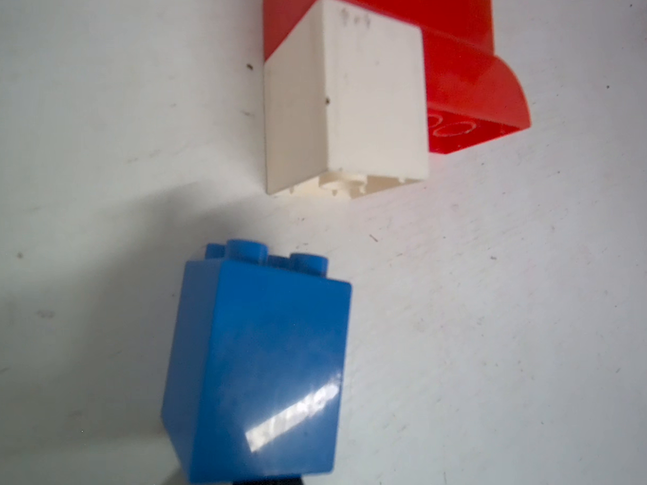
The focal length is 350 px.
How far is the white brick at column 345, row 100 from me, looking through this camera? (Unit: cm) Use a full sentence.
The camera is separated from the white brick at column 345, row 100 by 8.7 cm.

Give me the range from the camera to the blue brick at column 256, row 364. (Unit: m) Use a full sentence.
Relative to the camera, the blue brick at column 256, row 364 sits at a depth of 0.069 m.

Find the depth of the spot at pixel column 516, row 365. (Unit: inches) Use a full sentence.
Looking through the camera, the spot at pixel column 516, row 365 is about 6.7 in away.

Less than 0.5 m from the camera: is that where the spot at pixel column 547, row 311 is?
yes

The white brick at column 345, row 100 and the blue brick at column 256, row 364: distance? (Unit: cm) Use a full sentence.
The white brick at column 345, row 100 and the blue brick at column 256, row 364 sit about 6.0 cm from each other.

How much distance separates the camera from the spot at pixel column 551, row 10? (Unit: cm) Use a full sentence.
Measured from the camera, the spot at pixel column 551, row 10 is 20.0 cm away.

